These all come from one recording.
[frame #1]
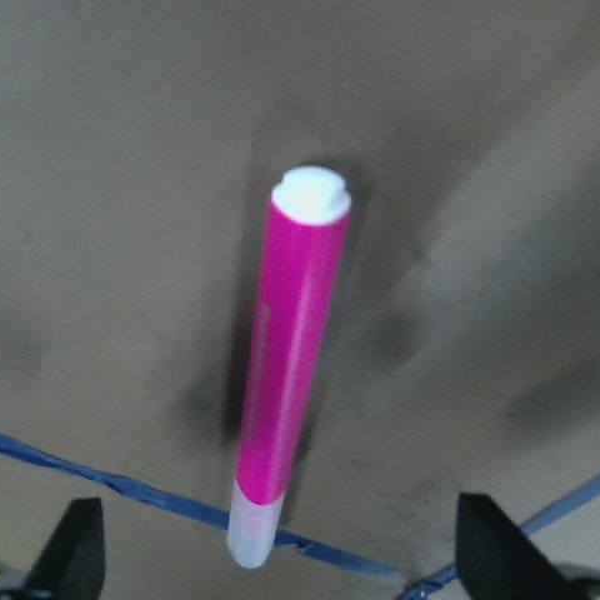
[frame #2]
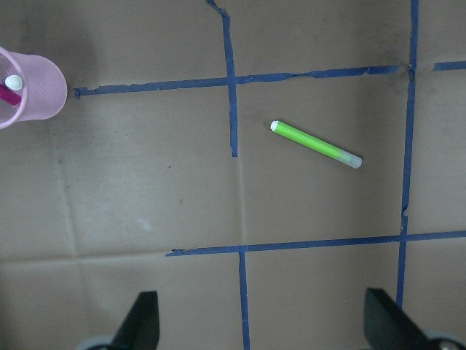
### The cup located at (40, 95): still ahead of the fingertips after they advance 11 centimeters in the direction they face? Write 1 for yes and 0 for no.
1

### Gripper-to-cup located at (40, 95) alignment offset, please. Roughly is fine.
23 centimeters left, 13 centimeters up

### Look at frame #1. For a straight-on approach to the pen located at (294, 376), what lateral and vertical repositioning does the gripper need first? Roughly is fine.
0 centimeters right, 4 centimeters up

